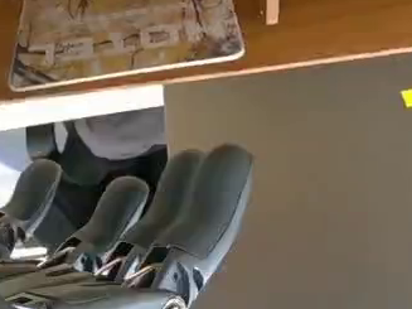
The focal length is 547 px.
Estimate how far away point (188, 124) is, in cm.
34.1
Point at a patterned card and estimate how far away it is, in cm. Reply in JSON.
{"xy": [125, 25], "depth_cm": 13.5}
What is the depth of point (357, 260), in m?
0.28
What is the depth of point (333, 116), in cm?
32.6
